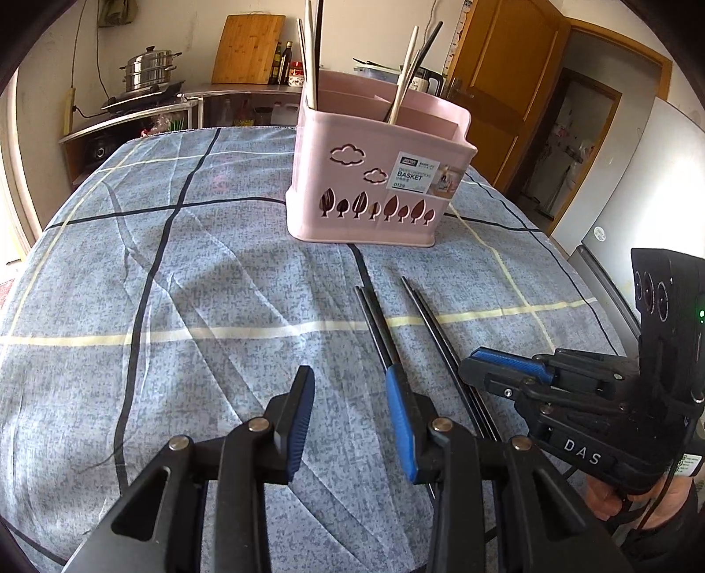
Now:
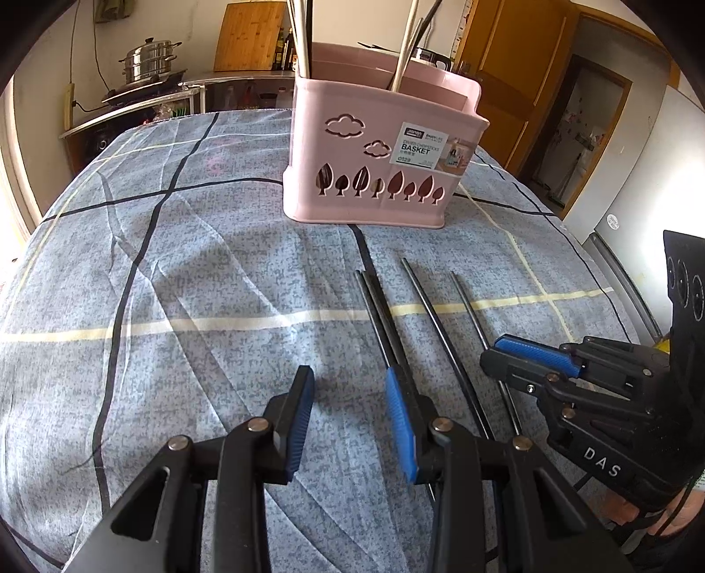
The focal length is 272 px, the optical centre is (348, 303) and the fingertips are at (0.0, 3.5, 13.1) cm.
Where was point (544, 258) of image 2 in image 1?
[528, 272]
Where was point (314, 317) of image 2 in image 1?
[320, 327]
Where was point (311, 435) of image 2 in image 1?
[321, 430]
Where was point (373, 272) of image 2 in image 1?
[371, 287]
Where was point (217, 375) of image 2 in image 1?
[235, 379]
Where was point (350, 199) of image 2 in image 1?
[349, 220]
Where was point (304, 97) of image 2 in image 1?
[312, 127]
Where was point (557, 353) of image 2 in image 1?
[531, 363]
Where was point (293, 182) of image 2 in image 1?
[298, 205]
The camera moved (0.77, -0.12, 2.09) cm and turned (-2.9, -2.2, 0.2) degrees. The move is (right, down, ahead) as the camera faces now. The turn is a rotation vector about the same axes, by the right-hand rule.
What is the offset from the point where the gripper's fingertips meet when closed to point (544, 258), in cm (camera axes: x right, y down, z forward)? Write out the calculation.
Same point in image 1: (528, 272)
Lens distortion: too large to triangulate
Depth by eye: about 24.2 cm
Right of the camera: about 21.8 cm
Down from the camera: about -5.0 cm
From the fingertips = (right, down, depth) - fingertips = (21.8, -5.0, 24.2) - (0.0, 3.5, 13.1) = (21.8, -8.5, 11.1) cm
Between the fingers? no
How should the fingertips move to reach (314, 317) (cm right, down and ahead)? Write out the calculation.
Same point in image 1: (320, 327)
Lens distortion: small
With the camera's turn undone = (320, 327) rotated by (2.9, 2.2, -0.2) degrees = (331, 313)
Shift in x = 331 - 314 = 17 px
Pixels from centre = 331 - 348 = -17 px
Depth = (focal length * move right - pixels from centre * move ahead) / shift = (272 * 0.77 - (-17) * 2.09) / 17 = (209.44 - (-35.53)) / 17 = 244.97 / 17 = 14.4 cm
Right of the camera = (x - centre x) * depth / focal length = (314 - 348) * 14.4 / 272 = -1.8 cm
Down from the camera = (y - centre y) * depth / focal length = (317 - 303) * 14.4 / 272 = 0.7 cm
From the fingertips = (right, down, depth) - fingertips = (-1.8, 0.7, 14.4) - (0.0, 3.5, 13.1) = (-1.8, -2.8, 1.3) cm
Between the fingers? no
